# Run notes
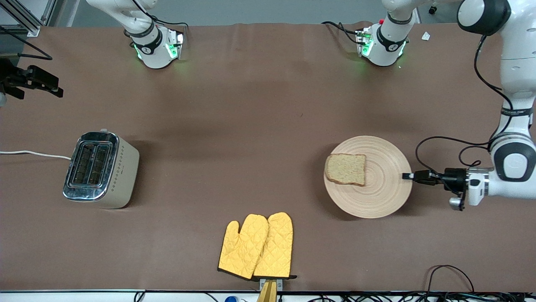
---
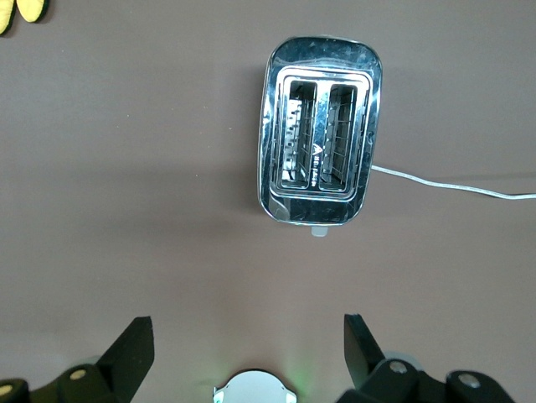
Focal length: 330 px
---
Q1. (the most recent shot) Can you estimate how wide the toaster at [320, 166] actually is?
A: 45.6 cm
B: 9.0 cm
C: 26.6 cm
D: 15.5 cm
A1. D

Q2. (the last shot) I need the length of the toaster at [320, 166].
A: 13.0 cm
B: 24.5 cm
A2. B

